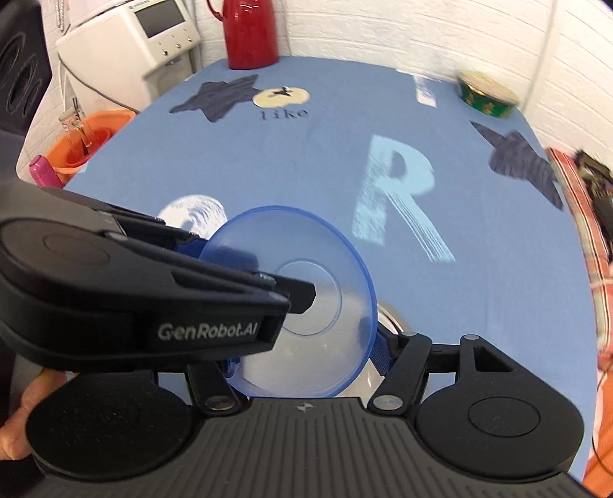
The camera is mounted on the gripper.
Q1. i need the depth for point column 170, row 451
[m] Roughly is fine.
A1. 0.04 meters

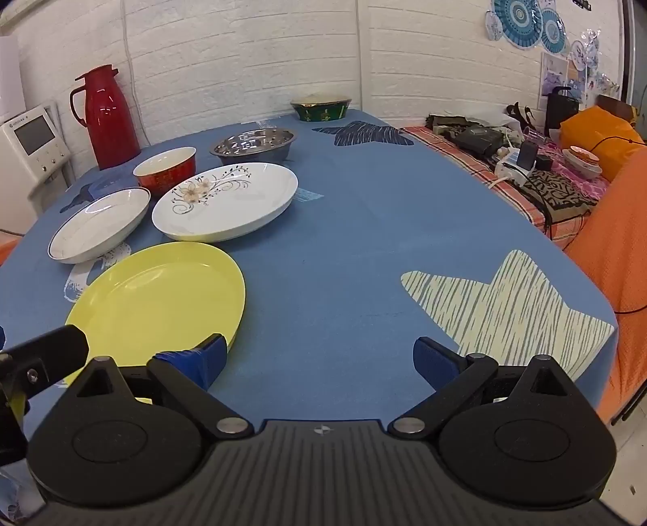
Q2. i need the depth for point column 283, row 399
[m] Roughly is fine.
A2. 0.18 meters

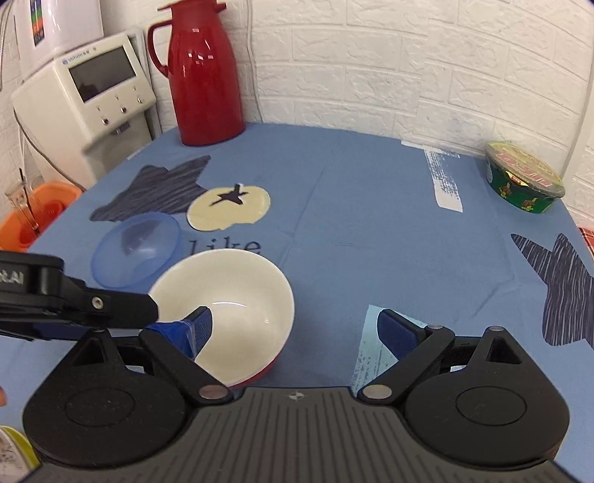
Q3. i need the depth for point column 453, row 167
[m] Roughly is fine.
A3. 0.42 meters

